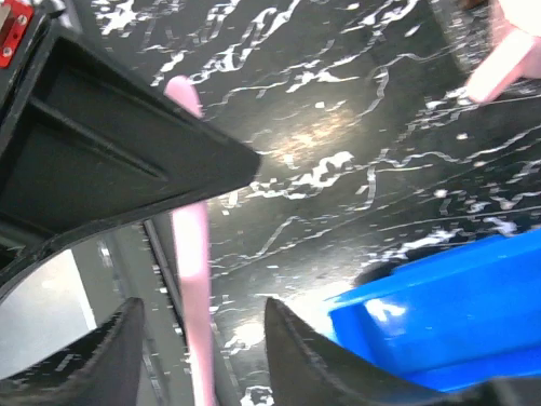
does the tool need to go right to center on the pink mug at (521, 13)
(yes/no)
yes

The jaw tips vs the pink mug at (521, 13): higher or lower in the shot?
lower

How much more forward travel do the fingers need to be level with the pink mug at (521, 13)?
~175 mm

